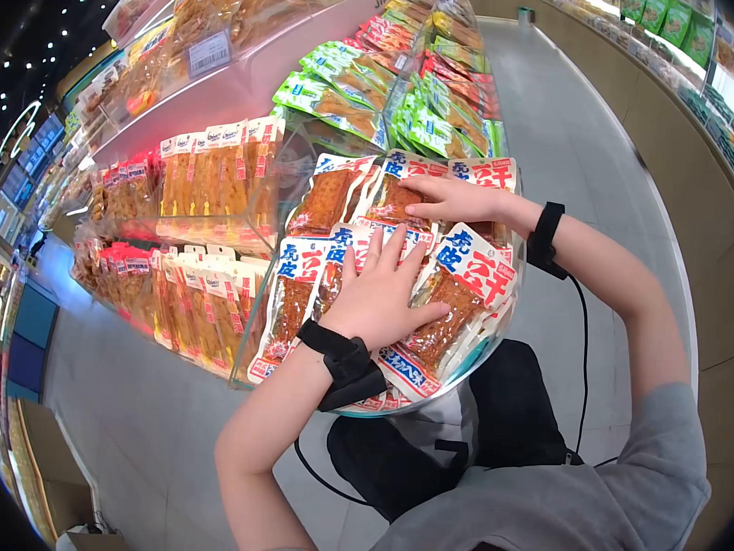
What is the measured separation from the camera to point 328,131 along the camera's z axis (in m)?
0.416

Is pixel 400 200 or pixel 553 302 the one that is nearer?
pixel 400 200

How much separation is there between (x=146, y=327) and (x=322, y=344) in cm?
49.4

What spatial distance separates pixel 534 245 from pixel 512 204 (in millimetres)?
49

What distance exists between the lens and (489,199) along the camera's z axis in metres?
0.273

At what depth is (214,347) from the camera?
0.370 m

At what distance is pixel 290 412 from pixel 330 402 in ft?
0.135

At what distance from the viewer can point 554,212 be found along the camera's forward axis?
0.785 ft

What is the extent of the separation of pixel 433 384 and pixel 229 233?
326 millimetres

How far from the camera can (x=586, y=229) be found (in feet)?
0.683

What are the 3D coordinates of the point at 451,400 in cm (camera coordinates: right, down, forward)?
(24.6, 37.1, 75.0)

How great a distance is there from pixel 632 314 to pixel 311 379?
300mm

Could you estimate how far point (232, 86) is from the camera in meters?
0.305

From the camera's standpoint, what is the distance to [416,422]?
71.8 cm

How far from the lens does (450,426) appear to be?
70.6 centimetres

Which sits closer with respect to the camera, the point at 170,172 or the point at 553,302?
the point at 170,172

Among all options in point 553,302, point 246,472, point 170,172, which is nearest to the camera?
point 246,472

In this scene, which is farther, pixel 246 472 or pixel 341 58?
pixel 341 58

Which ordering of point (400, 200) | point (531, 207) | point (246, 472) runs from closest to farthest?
point (246, 472) → point (531, 207) → point (400, 200)

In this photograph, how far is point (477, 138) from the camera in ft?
1.442

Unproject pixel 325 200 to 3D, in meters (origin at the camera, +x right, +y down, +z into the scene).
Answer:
(-0.053, -0.096, 0.351)

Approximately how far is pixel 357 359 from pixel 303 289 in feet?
0.449

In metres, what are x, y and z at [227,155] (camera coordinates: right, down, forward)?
(-0.188, -0.158, 0.319)
